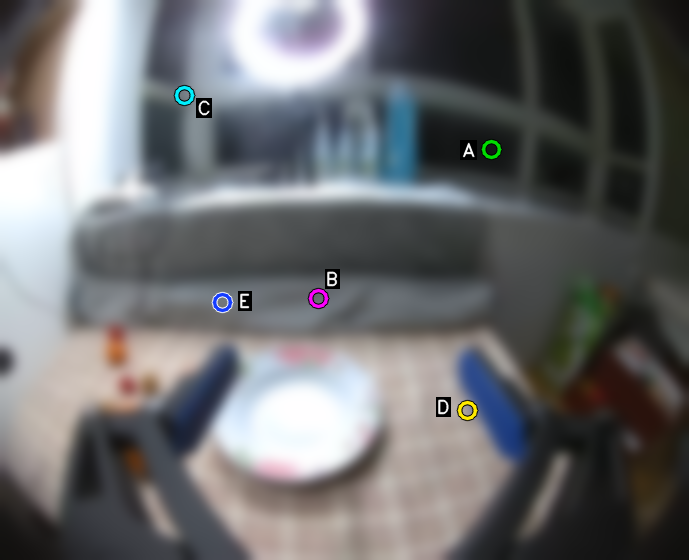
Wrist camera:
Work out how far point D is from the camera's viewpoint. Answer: around 10.3 inches
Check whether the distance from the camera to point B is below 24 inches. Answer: yes
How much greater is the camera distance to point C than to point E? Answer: around 13.7 inches
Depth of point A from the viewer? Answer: around 42.1 inches
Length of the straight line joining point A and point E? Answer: around 51.6 inches
